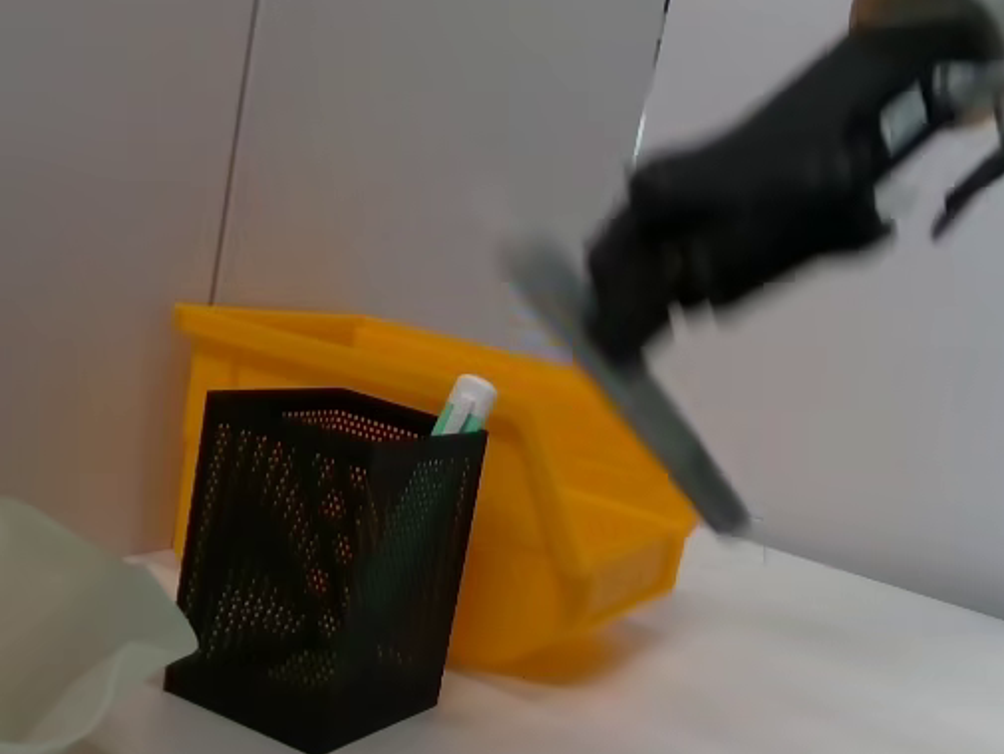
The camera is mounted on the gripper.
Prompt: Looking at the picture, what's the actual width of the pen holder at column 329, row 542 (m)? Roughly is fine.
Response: 0.10 m.

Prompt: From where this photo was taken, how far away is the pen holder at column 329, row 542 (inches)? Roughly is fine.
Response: 16 in.

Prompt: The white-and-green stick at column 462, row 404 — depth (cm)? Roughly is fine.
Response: 44 cm.

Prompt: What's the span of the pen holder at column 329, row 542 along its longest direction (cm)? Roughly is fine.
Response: 14 cm.

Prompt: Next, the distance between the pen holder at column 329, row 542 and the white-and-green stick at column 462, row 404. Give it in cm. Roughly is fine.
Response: 7 cm.

